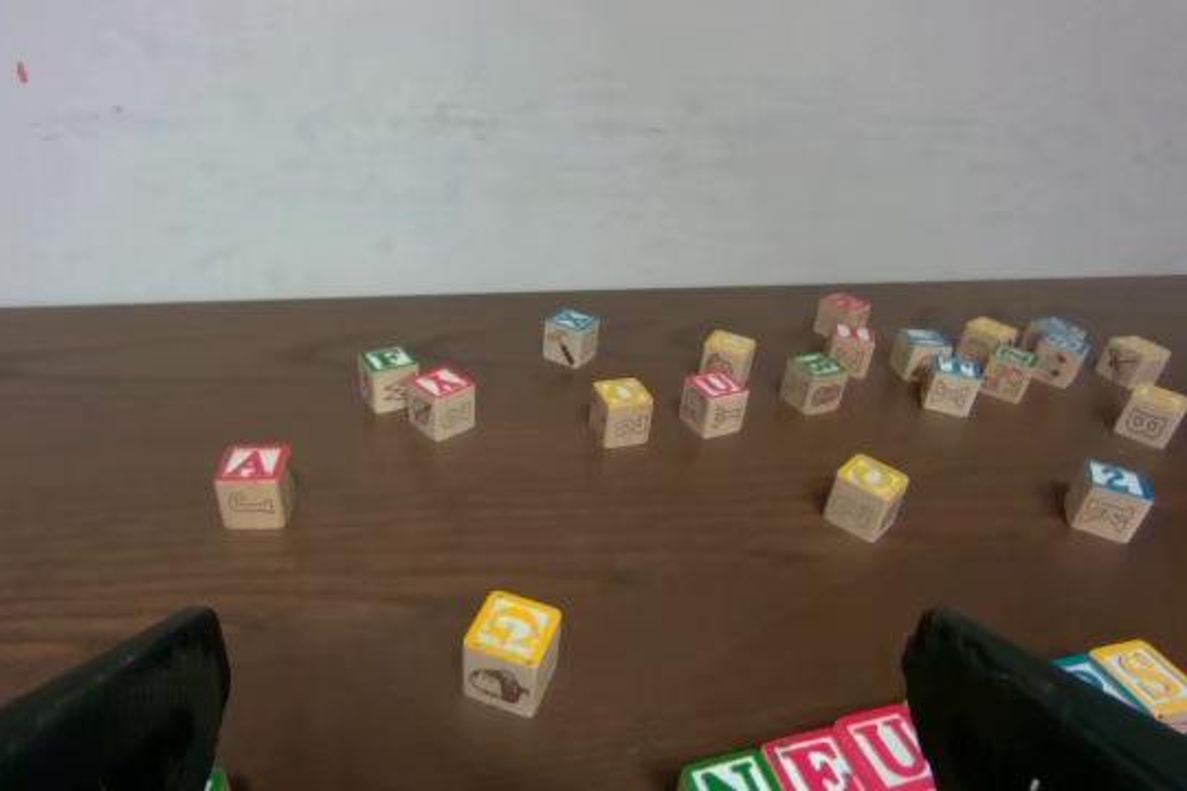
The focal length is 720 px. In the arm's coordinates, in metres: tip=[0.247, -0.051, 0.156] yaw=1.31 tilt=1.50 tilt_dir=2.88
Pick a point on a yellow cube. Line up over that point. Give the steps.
Yellow cube: at (515, 651)
Where the gripper would land: below the image
Error right in the image ≈ -0.006 m
Error up in the image ≈ 0.114 m
Image right, in the arm's axes = (cos(yaw), sin(yaw)) = (cos(1.31), sin(1.31)) = (0.258, 0.966)
Image up, in the arm's axes = (-sin(yaw), cos(yaw)) = (-0.966, 0.258)
Move = error right · image right + error up · image up = -0.006 · (0.258, 0.966) + 0.114 · (-0.966, 0.258) = (-0.112, 0.024) m
Target = tip + move = (0.247, -0.051) + (-0.112, 0.024) = (0.135, -0.027) m
Length of the move = √((-0.112)² + 0.024²) = 0.115 m
Lined up before moving (within 0.02 m)? 0.115 ≥ 0.02, so no
